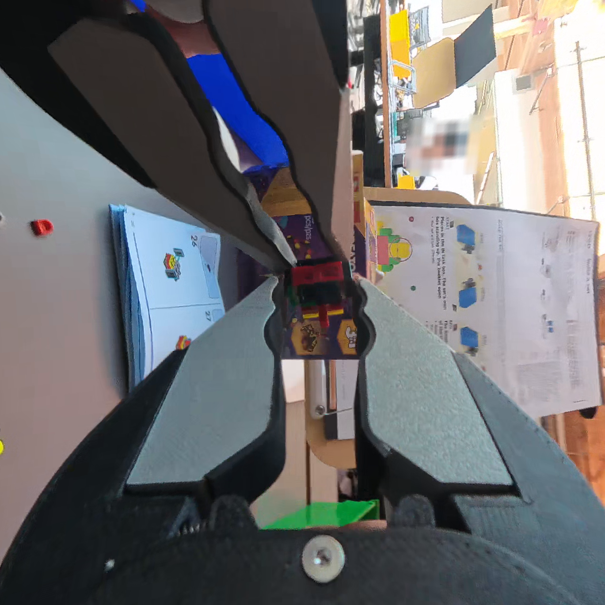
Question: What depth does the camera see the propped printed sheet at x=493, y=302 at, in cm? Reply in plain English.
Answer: The propped printed sheet at x=493, y=302 is at a depth of 46 centimeters.

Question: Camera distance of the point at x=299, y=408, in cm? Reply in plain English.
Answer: From where the picture was taken, the point at x=299, y=408 is about 54 centimeters away.

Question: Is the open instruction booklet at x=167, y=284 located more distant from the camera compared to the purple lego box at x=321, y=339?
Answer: No.

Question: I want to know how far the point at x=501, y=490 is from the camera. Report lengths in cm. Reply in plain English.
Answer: Measured from the camera, the point at x=501, y=490 is 6 centimeters away.

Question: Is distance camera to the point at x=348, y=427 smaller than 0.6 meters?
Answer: Yes.

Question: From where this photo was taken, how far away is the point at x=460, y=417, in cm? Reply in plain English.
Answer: The point at x=460, y=417 sits 7 centimeters from the camera.

